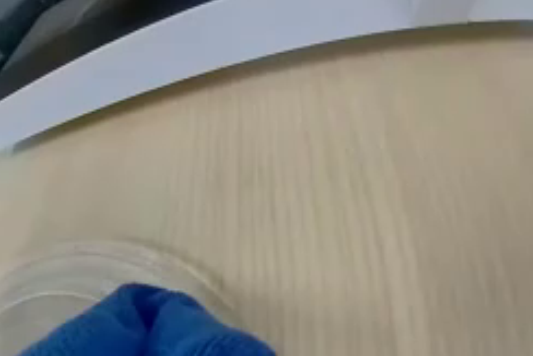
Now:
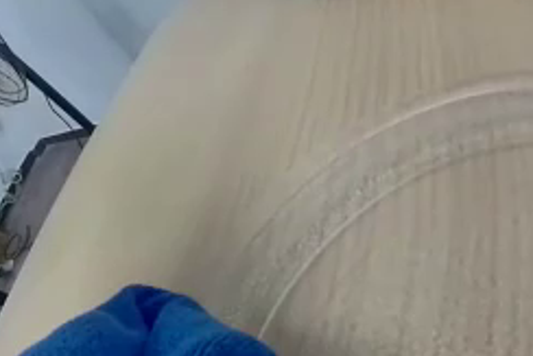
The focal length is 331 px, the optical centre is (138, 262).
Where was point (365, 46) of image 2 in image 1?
[7, 221]
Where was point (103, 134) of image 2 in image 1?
out of view
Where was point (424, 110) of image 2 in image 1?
[9, 278]
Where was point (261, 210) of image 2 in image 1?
out of view
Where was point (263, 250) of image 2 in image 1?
out of view
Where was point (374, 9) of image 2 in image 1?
[24, 183]
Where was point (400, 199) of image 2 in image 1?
out of view
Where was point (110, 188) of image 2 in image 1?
out of view
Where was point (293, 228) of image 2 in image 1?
out of view
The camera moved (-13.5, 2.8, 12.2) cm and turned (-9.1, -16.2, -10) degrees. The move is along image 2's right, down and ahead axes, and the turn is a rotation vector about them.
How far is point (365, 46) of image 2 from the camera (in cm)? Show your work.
Same point in image 1: (7, 221)
Lens distortion: too large to triangulate
Estimated depth ≈ 13.1 cm
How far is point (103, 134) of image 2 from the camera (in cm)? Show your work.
Same point in image 1: out of view, so can't triangulate
Estimated depth ≈ 26.5 cm
